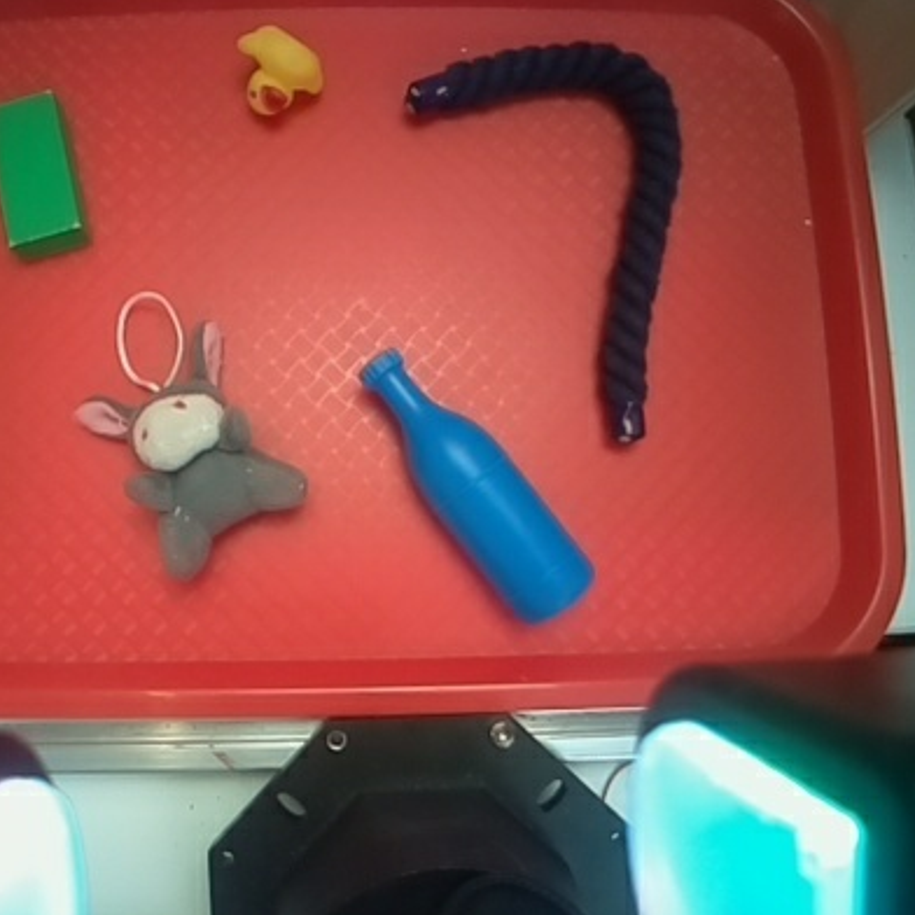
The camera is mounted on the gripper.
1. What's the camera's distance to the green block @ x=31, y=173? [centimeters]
Its depth is about 30 centimeters.
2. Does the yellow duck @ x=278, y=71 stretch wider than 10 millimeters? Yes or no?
Yes
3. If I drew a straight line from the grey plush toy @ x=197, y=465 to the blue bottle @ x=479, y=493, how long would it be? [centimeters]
That's roughly 10 centimeters.
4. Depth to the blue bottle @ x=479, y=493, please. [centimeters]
Around 28 centimeters.
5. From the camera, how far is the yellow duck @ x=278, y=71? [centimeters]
It's 30 centimeters away.
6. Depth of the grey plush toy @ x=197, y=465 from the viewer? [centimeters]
29 centimeters, roughly.
